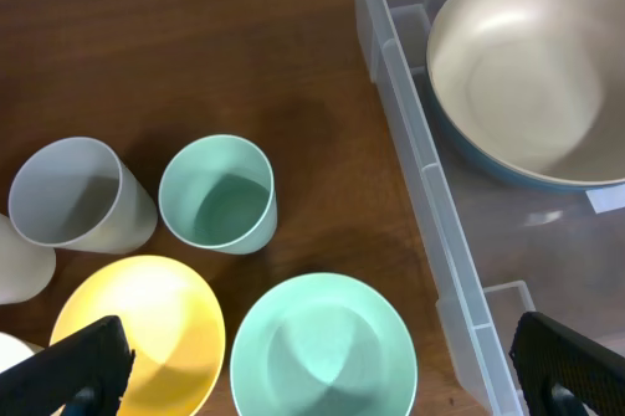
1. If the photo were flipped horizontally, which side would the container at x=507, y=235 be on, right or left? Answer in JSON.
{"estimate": "left"}
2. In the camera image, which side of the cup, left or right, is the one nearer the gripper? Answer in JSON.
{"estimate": "right"}
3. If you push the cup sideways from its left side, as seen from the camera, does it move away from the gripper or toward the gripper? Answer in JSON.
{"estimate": "toward the gripper"}
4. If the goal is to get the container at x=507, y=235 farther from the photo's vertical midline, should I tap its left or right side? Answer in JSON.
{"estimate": "left"}
